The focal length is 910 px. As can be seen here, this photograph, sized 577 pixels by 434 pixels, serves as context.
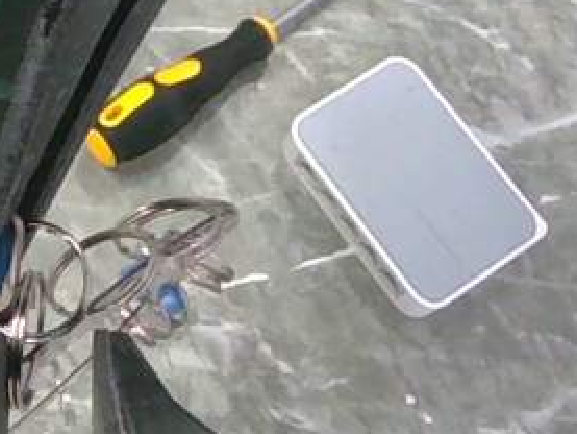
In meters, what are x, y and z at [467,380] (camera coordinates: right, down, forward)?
(0.075, 0.072, 0.420)

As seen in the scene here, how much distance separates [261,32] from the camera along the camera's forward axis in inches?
16.88

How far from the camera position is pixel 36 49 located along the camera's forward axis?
0.098 metres

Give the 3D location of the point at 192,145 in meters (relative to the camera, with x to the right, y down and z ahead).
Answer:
(-0.046, -0.034, 0.426)

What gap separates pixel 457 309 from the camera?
429 mm

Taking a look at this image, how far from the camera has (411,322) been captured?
42.2cm

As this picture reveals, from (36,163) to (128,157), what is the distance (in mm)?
281

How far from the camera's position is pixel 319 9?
46.0cm

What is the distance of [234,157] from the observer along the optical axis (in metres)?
0.428

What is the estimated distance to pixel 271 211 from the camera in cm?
42.4

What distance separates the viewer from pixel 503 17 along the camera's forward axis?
480mm

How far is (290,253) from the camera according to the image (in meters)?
0.420

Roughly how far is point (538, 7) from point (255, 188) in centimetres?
17.4

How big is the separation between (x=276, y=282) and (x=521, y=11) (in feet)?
0.620

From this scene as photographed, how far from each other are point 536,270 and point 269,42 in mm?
159

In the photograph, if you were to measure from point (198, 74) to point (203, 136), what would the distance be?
32 mm

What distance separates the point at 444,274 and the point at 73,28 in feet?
1.065

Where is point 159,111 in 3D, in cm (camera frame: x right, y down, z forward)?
(-5.7, -4.7, 39.9)
